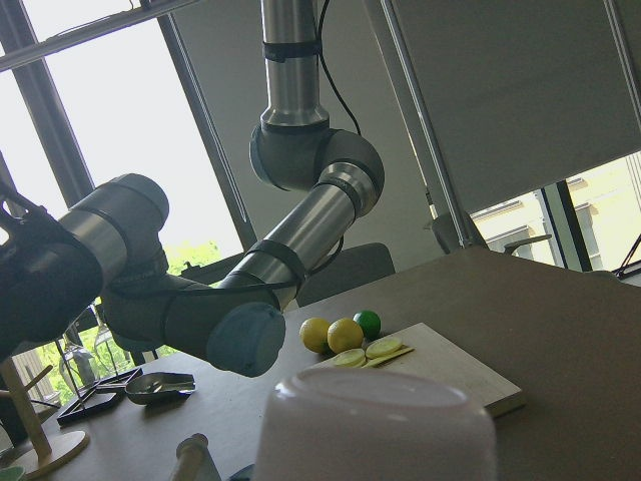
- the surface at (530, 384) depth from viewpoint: 54.6 cm
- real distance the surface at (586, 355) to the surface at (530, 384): 8.3 cm
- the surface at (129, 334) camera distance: 47.4 cm
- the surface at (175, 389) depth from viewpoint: 95.3 cm
